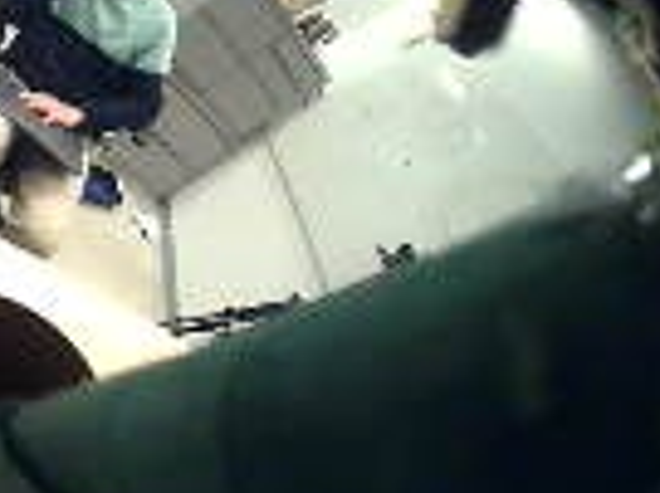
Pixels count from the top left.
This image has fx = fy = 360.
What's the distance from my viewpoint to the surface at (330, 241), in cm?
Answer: That's 181.5 centimetres.
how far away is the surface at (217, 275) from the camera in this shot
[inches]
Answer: About 75.1 inches.
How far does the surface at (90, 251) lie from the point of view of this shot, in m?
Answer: I'd say 1.474 metres.
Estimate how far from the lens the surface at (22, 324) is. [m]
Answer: The surface at (22, 324) sits about 0.086 metres away.
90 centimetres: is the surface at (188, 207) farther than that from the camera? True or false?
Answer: True
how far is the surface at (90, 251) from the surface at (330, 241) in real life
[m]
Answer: Estimated: 1.106 metres.
